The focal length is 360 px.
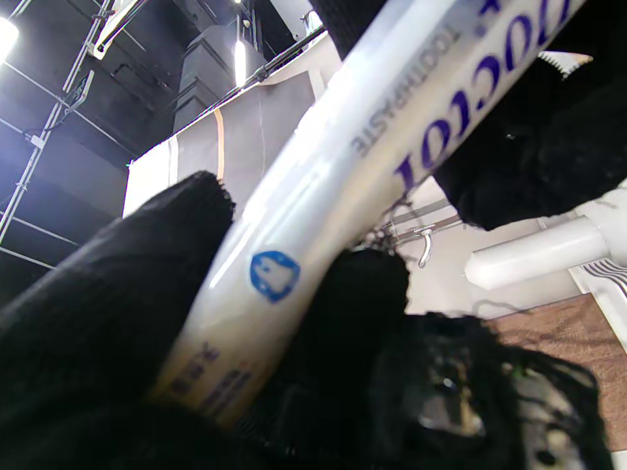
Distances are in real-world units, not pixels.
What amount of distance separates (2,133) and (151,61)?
1.48 meters

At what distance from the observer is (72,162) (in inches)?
105.60

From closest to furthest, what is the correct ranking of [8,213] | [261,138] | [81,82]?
[261,138] → [8,213] → [81,82]

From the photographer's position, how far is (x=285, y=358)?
72 mm

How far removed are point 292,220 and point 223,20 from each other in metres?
4.59

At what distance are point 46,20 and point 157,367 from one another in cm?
372.4

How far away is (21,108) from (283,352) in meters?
3.28

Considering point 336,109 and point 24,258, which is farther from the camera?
point 24,258

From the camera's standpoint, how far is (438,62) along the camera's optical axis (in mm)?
67

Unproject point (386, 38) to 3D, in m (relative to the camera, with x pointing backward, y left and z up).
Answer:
(-0.069, -0.014, 0.037)

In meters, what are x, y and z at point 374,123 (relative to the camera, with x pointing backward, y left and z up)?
(-0.067, -0.011, 0.021)

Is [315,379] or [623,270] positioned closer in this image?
[315,379]

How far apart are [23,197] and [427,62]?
3.08 metres

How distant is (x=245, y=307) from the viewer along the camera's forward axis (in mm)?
67

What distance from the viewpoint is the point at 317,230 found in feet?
0.22

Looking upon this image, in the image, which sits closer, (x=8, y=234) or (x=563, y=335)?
(x=563, y=335)

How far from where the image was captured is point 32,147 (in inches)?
97.98

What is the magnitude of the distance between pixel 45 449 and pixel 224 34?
4.36m

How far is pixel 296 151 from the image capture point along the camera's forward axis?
0.07 metres

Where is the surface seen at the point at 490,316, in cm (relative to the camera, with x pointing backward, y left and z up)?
(-45.7, -22.8, -10.5)

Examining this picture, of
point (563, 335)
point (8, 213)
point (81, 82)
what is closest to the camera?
point (563, 335)

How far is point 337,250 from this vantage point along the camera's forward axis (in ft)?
0.23

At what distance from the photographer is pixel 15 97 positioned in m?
2.46
